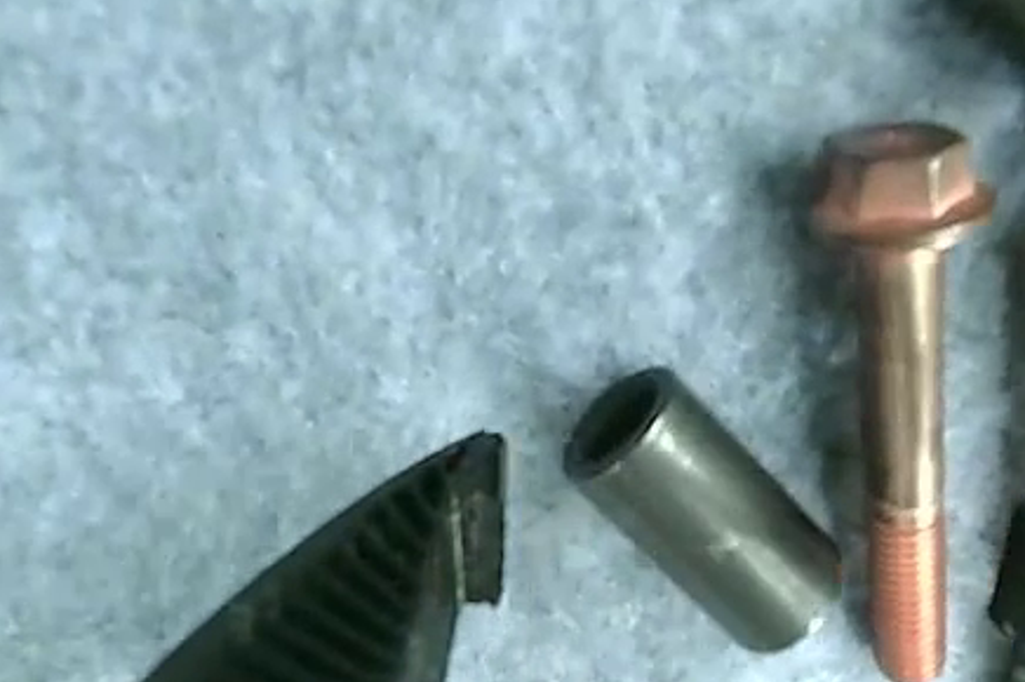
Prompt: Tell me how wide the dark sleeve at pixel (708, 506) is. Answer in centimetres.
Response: 1.6cm.

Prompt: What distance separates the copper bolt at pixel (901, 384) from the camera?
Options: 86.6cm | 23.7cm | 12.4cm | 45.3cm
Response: 12.4cm

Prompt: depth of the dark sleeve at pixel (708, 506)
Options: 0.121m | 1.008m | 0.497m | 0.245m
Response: 0.121m

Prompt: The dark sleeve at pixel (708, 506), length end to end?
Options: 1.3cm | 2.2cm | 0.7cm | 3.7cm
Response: 3.7cm

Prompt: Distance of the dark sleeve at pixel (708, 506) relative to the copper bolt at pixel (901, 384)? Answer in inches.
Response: 1.1in.

